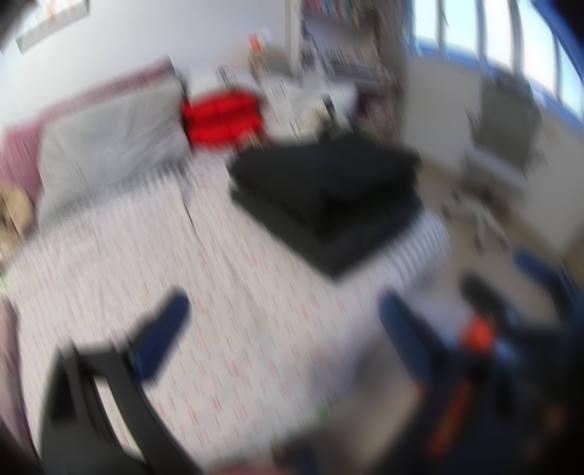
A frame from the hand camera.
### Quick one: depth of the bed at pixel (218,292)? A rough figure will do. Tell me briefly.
It's 0.40 m away.

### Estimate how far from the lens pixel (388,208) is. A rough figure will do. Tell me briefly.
It's 0.38 m away.

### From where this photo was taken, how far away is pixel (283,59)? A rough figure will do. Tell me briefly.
1.05 m.

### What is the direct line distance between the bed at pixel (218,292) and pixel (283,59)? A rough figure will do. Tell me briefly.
Best guess: 1.31 m.

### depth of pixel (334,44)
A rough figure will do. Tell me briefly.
I'd estimate 1.49 m.

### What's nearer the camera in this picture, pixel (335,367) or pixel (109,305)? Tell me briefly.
Pixel (335,367), I think.

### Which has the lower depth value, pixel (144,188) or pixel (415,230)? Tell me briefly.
Going with pixel (415,230).

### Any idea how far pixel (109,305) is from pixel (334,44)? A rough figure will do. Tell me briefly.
Somewhere around 2.35 m.

